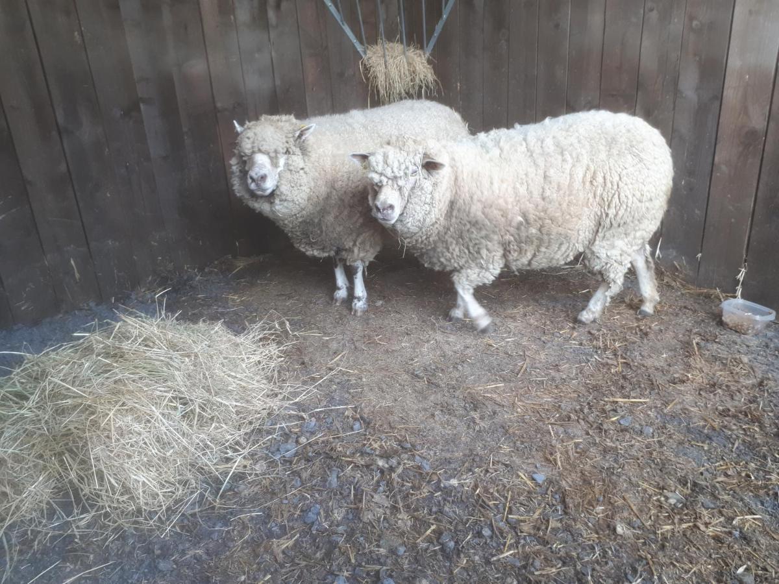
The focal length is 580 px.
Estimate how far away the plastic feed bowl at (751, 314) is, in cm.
420.3
